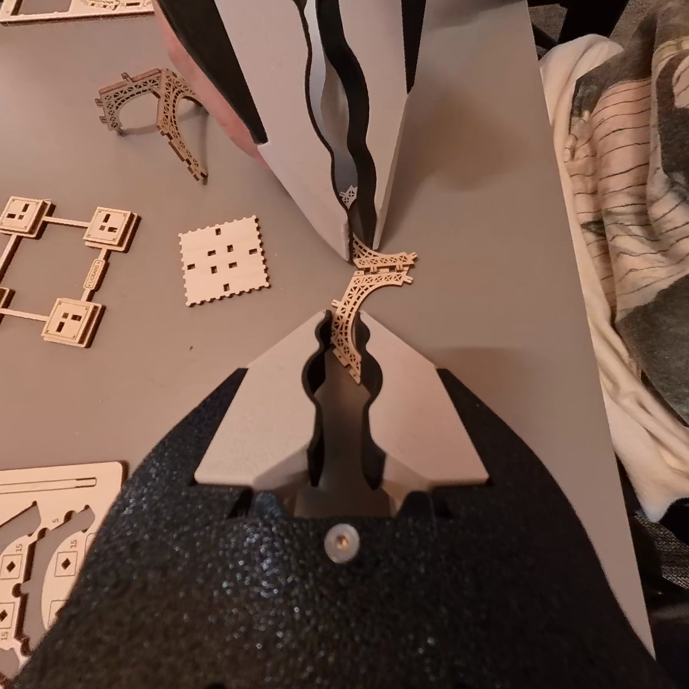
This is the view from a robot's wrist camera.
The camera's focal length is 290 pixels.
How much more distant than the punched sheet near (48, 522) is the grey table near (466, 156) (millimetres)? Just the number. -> 38
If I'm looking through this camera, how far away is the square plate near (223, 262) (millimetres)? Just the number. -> 164
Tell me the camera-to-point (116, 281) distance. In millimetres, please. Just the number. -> 168
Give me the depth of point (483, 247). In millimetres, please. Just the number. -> 159
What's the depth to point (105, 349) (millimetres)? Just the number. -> 158
